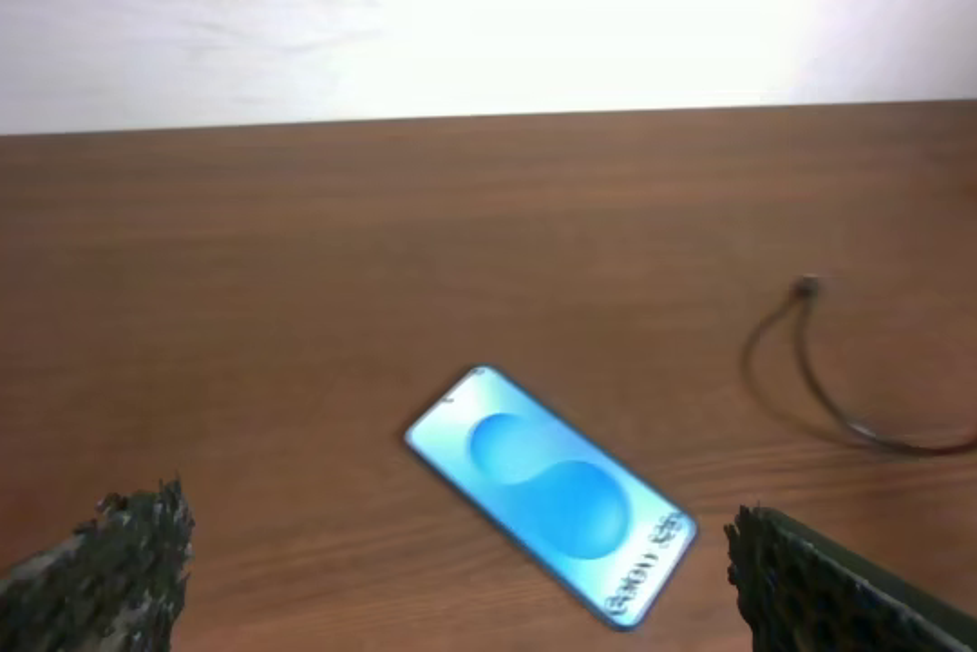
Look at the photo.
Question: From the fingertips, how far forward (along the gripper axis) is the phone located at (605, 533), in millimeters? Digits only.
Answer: 162

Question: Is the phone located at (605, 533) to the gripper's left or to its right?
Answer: right

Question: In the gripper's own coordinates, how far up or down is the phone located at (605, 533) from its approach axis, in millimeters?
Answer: 164 down

